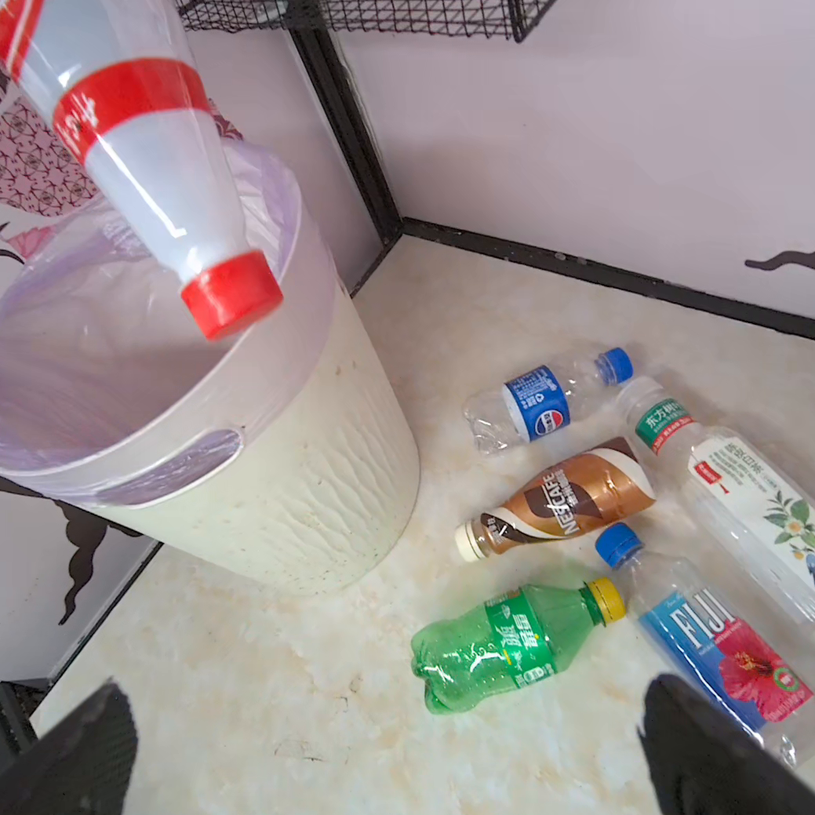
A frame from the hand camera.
If someone said the green bottle at 511,644 is to the right of the square blue-labelled bottle at 714,652 in this photo, would they be wrong?
Yes.
If the square blue-labelled bottle at 714,652 slid sideways at a constant speed, which way, left or right, would get it out of the photo later?
Left.
